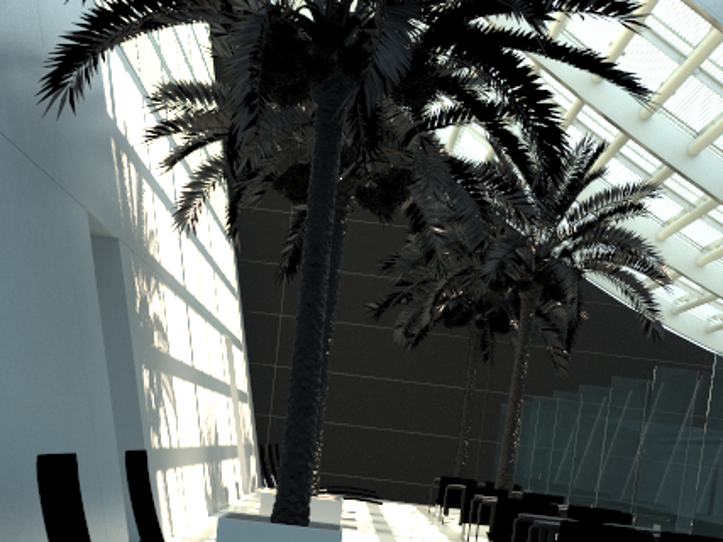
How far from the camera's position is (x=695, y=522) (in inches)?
569

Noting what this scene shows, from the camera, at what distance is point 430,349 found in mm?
37036

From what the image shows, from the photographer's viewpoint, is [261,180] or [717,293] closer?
[261,180]

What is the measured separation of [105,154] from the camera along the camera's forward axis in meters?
16.2

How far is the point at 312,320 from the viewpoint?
1235 cm

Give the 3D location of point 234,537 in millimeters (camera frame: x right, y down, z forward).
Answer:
(-1015, 2078, 11608)

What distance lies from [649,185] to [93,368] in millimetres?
14037

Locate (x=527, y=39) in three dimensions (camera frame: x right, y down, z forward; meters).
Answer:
(1.33, -1.78, 12.54)

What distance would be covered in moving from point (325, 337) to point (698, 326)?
2043 cm

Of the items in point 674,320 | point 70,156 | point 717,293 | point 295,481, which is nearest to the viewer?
point 295,481

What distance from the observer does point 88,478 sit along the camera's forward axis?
1234 cm

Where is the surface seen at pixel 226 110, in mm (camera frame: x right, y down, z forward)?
(-1513, -1719, 17444)

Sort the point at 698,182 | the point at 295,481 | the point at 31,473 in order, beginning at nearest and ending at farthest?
the point at 31,473 → the point at 295,481 → the point at 698,182

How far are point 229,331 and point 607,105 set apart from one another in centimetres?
1034

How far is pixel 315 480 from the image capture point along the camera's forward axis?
17989 mm

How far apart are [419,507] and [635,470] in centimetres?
1523

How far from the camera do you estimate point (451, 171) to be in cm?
1800

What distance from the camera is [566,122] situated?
27844 millimetres

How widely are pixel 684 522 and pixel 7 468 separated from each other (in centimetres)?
968

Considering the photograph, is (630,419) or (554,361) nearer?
(630,419)

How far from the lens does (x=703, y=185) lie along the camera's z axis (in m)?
24.7

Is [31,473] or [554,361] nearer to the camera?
[31,473]

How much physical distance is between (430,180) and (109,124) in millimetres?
3525
